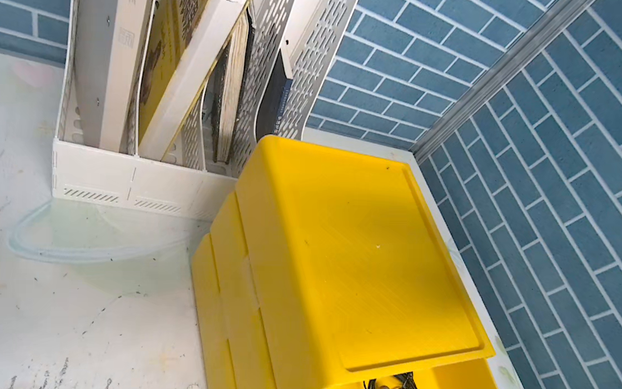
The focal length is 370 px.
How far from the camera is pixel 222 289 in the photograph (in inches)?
14.75

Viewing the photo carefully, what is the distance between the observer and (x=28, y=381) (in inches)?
12.06

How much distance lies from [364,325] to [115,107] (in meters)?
0.316

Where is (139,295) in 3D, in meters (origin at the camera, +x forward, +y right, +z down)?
(0.408, -0.203, 0.112)

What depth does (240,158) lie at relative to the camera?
1.870ft

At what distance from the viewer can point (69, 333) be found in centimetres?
34.8

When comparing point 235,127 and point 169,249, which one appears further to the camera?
point 235,127

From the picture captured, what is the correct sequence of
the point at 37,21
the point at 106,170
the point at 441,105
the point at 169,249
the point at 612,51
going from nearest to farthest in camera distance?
the point at 106,170, the point at 169,249, the point at 37,21, the point at 612,51, the point at 441,105

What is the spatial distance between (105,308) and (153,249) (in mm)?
92

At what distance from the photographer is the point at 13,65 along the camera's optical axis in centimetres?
48.8

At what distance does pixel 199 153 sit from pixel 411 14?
45.1 cm

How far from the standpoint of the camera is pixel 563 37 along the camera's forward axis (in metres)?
0.794

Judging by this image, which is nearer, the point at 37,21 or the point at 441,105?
the point at 37,21

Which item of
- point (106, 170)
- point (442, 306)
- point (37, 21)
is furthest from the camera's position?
point (37, 21)

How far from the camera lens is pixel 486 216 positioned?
33.98 inches

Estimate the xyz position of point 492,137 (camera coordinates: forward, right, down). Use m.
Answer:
(0.875, 0.383, -0.106)

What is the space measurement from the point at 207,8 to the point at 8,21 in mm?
330

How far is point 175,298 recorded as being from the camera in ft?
1.417

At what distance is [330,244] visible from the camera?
0.966 ft

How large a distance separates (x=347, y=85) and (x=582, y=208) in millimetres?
476

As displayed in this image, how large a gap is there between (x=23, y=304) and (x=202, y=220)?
0.233 m

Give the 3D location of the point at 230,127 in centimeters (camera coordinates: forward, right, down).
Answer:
(55.2, -12.2, -8.8)

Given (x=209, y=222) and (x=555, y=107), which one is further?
(x=555, y=107)
